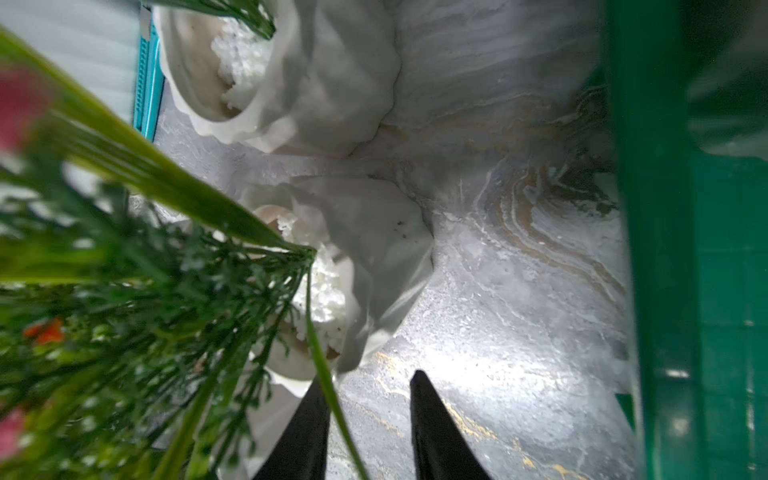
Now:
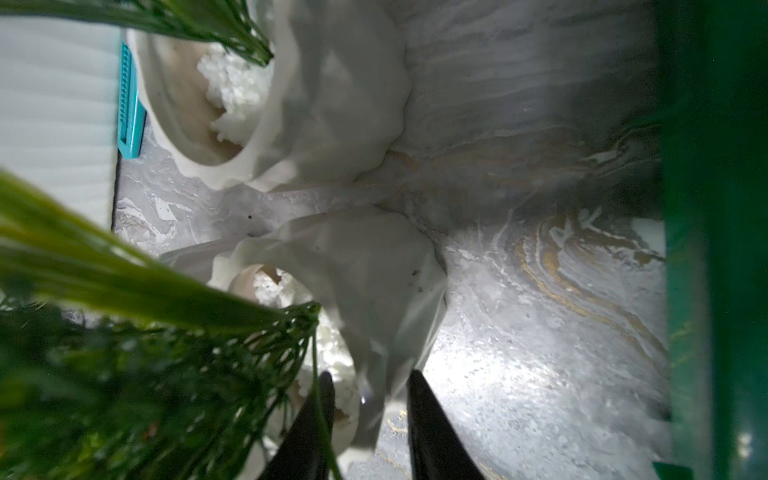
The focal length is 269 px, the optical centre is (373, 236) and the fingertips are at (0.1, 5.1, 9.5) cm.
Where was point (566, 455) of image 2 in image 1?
[543, 401]
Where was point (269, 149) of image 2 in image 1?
[272, 102]
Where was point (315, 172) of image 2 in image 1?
[313, 136]
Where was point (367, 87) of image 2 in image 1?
[357, 56]
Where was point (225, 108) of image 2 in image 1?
[234, 81]
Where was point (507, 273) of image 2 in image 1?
[487, 231]
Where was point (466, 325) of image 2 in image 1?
[451, 283]
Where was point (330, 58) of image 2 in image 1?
[324, 24]
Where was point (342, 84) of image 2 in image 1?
[336, 50]
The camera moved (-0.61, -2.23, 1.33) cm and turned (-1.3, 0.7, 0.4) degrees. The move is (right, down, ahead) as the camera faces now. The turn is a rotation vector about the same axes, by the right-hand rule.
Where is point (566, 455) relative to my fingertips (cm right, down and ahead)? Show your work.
Match in image 1: (543, 401)
Lens distortion: small
With the camera's turn undone = (543, 401) rotated by (1.3, -0.7, -0.4) degrees = (537, 390)
Disparity in y = 390 - 455 = -65 px
Pixels from centre = 390 - 236 = 154 px
Depth = (focal length × move down - pixels from centre × move ahead) / disparity = (269 × (-2.23) - 154 × 1.33) / (-65) = (-599.87 - 204.82) / (-65) = -804.69 / (-65) = 12.4 cm
Right of the camera ≈ 8.9 cm
Down from the camera ≈ 9.4 cm
From the fingertips = (right, down, depth) - fingertips = (8.9, 9.4, 12.4) - (0.1, 5.1, 9.5) = (8.8, 4.3, 2.9) cm
Is that point where the fingertips would close? no
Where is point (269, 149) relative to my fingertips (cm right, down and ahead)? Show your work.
Match in image 1: (272, 102)
Lens distortion: small, but non-square pixels can throw off triangulation
Depth by eye ≈ 8.3 cm
Right of the camera ≈ -3.2 cm
Down from the camera ≈ -2.5 cm
From the fingertips = (right, down, depth) - fingertips = (-3.2, -2.5, 8.3) - (0.1, 5.1, 9.5) = (-3.3, -7.6, -1.2) cm
Is that point where the fingertips would close? no
